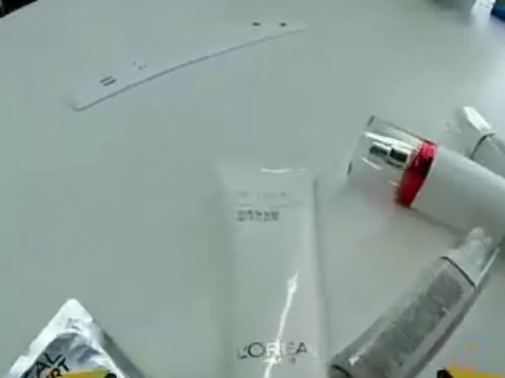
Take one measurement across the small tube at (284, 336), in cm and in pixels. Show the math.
True size ≈ 4.1 cm
Opposite edges: (228, 339), (324, 335)
Size in the image = √((324 − 228)² + (339 − 335)²) = 96 px
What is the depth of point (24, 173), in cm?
20.6
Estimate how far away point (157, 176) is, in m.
0.214
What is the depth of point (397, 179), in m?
0.208
